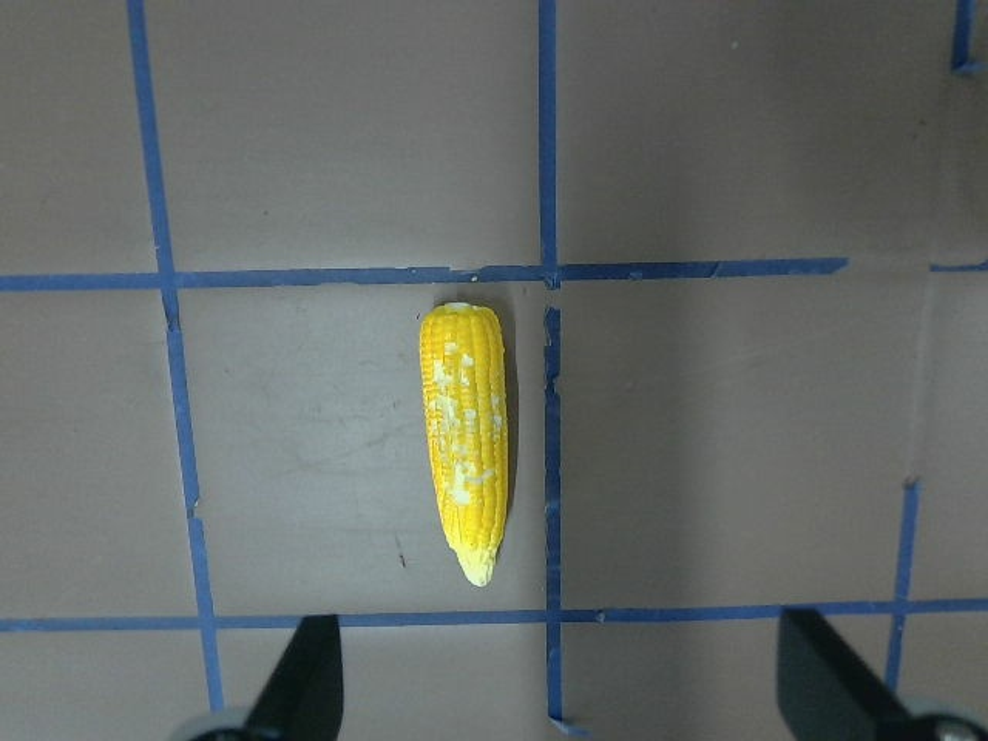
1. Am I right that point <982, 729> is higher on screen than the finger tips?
no
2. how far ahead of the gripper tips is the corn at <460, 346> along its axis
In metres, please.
around 0.25 m
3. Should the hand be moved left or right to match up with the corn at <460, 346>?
left
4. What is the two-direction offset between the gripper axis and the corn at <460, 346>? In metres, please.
left 0.03 m; up 0.05 m
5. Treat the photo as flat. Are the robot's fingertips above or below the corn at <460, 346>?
below
